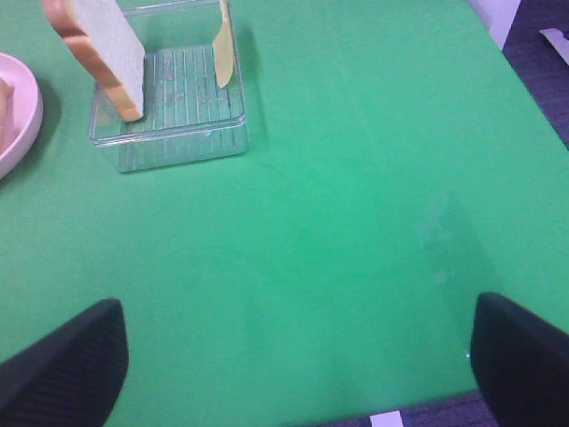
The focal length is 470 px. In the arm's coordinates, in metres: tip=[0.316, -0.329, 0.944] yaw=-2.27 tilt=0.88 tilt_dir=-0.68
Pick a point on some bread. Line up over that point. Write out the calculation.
Bread: pixel (100, 50)
Spot straight below the gripper: (294, 415)
Offset right in the picture ≈ -0.162 m
Offset up in the picture ≈ 0.279 m
Picture right, in the arm's axes = (cos(yaw), sin(yaw)) = (cos(-2.27), sin(-2.27)) = (-0.644, -0.765)
Picture up, in the arm's axes = (-sin(yaw), cos(yaw)) = (0.765, -0.644)
Move = offset right × picture right + offset up × picture up = -0.162 × (-0.644, -0.765) + 0.279 × (0.765, -0.644) = (0.318, -0.056) m
Goal = tip + move = (0.316, -0.329) + (0.318, -0.056) = (0.634, -0.385) m
Length of the move = √(0.318² + (-0.056)²) = 0.323 m
Lined up before the move (within 0.02 m)? 0.323 ≥ 0.02, so no
